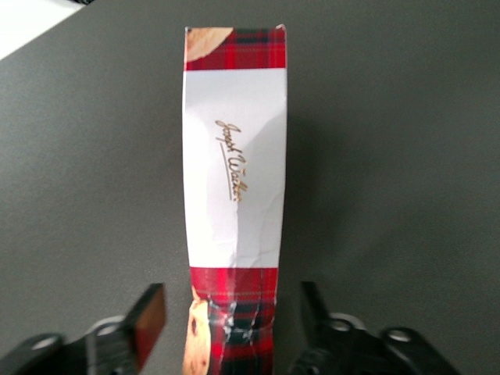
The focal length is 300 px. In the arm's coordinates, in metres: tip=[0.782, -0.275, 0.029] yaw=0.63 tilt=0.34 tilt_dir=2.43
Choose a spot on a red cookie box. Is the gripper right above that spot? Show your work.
Red cookie box: at (234, 195)
Going straight down, the gripper lands at: (229, 288)
Error right in the picture ~ 0.012 m
Error up in the picture ~ 0.041 m
Picture right, in the arm's axes = (cos(yaw), sin(yaw)) = (cos(0.63), sin(0.63)) = (0.808, 0.589)
Picture up, in the arm's axes = (-sin(yaw), cos(yaw)) = (-0.589, 0.808)
Move = error right * picture right + error up * picture up = 0.012 * (0.808, 0.589) + 0.041 * (-0.589, 0.808) = (-0.014, 0.040) m
Goal = tip + move = (0.782, -0.275) + (-0.014, 0.040) = (0.768, -0.235) m
Length of the move = sqrt((-0.014)**2 + 0.040**2) = 0.042 m
Lined up (within 0.02 m)? 0.042 >= 0.02, so no
